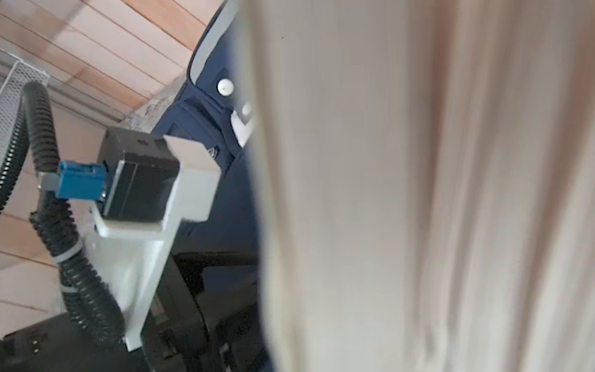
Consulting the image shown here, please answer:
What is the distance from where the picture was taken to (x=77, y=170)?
208mm

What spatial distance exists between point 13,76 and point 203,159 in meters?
0.716

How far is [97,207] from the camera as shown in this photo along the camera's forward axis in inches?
8.53

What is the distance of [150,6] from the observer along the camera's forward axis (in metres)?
0.719

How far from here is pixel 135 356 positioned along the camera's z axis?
0.793 feet

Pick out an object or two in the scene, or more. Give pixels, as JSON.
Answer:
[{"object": "white book", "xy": [346, 216]}]

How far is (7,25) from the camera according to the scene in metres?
0.826

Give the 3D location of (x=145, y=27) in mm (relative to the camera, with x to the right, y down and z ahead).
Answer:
(-223, -228, 762)

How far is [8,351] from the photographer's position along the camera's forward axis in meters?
0.237

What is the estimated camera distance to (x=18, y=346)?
0.786 feet

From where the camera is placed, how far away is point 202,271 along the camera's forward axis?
10.77 inches

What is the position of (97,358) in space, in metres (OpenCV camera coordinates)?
(-0.088, 0.073, 0.239)
